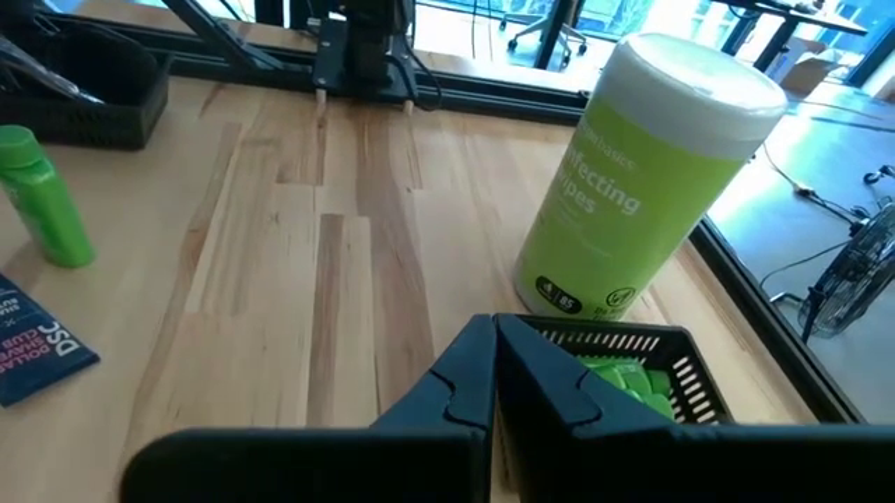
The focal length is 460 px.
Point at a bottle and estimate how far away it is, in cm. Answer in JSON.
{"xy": [35, 189], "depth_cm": 27.0}
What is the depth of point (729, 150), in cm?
25.1
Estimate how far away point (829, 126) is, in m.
3.531
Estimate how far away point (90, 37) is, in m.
0.418
